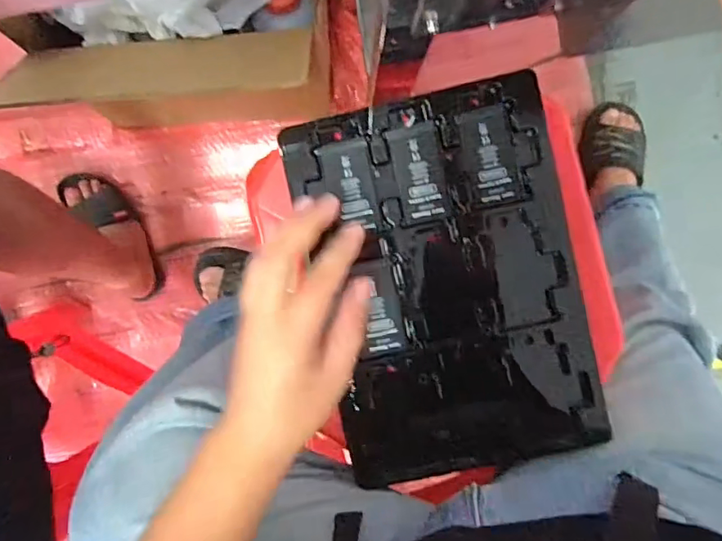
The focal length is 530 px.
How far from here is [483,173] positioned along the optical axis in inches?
18.69

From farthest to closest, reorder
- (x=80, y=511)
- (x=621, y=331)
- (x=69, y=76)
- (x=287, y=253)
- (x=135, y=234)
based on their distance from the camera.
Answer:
(x=135, y=234) → (x=69, y=76) → (x=621, y=331) → (x=80, y=511) → (x=287, y=253)

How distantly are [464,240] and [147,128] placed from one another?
2.132ft

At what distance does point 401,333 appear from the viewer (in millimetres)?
483

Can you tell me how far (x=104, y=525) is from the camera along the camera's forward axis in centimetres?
43.3

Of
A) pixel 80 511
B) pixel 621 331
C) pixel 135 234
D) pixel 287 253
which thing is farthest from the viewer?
pixel 135 234

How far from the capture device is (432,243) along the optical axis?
1.566ft

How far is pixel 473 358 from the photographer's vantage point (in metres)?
0.485

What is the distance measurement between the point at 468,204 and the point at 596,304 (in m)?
0.154

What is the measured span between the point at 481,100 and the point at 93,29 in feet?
1.648

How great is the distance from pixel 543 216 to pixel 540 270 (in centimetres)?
4.8

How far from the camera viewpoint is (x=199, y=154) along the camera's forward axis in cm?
93.4

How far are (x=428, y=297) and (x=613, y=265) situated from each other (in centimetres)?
17.3

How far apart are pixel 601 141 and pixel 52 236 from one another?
652 mm

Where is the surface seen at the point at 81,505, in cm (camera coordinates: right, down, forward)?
(-24.2, 20.4, 44.4)

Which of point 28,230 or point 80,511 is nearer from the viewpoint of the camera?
point 80,511

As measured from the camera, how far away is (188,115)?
88.6 centimetres

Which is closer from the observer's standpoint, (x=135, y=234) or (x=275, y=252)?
(x=275, y=252)

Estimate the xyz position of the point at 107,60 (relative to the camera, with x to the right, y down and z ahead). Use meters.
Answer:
(-0.299, -0.248, 0.608)

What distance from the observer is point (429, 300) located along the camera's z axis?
0.483 metres

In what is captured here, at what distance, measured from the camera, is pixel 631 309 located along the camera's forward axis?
50.0 centimetres

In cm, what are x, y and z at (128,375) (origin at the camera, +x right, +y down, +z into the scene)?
(-37.9, 17.1, 84.2)

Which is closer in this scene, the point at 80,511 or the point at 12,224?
the point at 80,511
